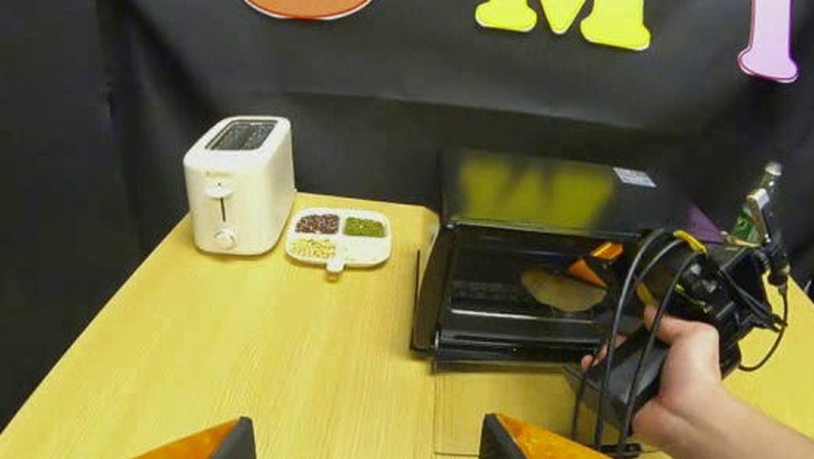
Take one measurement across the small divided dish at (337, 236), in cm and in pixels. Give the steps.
Real size ~ 14.2 cm
Opposite edges: (286, 241), (392, 241)
Size in the image = 392 - 286 = 106 px
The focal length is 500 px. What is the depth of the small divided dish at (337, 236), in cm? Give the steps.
Depth = focal length * real size / size in the image = 500 * 14.2 / 106 = 67.0 cm
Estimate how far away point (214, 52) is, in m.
0.757
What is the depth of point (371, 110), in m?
0.815
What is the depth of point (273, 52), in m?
0.770
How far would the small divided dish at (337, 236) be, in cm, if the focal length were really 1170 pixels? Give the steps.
Depth = focal length * real size / size in the image = 1170 * 14.2 / 106 = 156.7 cm
